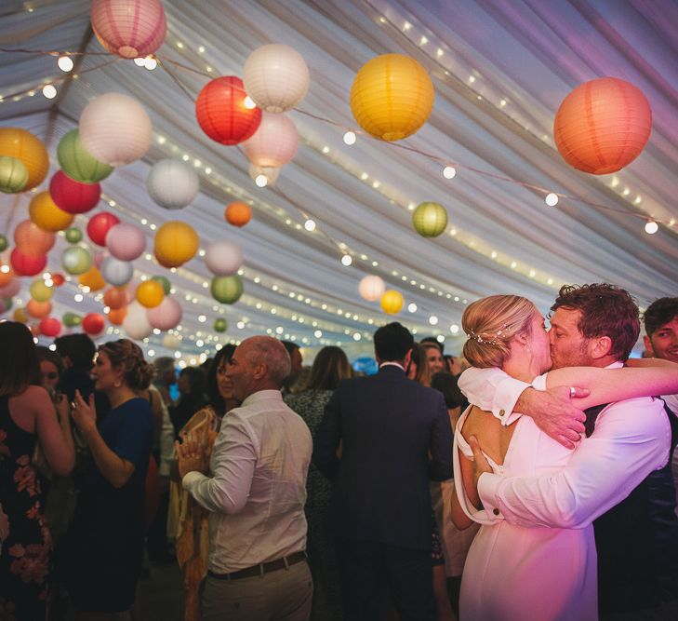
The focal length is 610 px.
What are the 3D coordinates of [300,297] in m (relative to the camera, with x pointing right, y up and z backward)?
(-0.58, 0.20, -9.29)

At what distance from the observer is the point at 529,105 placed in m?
3.53

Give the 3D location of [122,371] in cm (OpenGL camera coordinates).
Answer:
(-85, -24, -238)

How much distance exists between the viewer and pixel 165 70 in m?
4.58

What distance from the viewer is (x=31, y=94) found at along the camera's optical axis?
507 cm

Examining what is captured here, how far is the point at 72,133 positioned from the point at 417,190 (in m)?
2.65

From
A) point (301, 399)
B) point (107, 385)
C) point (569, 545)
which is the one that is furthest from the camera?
point (301, 399)

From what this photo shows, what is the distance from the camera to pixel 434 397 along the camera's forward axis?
2.30 meters

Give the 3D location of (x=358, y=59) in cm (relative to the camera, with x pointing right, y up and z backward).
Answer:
(12, 151, -365)

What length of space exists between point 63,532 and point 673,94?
3.67 m

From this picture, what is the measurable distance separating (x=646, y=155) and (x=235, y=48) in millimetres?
2723

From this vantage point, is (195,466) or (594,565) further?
(195,466)

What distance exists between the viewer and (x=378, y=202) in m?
5.43

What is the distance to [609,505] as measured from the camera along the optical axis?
3.90 feet

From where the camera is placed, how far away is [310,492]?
9.07 ft

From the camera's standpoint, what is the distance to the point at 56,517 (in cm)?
279

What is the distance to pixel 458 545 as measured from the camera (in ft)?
8.64

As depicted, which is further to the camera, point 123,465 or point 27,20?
point 27,20

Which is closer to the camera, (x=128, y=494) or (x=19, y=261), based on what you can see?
(x=128, y=494)

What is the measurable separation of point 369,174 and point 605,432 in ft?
13.3

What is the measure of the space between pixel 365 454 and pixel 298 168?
349cm

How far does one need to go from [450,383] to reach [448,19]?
1.80m

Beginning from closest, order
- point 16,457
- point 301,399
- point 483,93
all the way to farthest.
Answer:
1. point 16,457
2. point 301,399
3. point 483,93
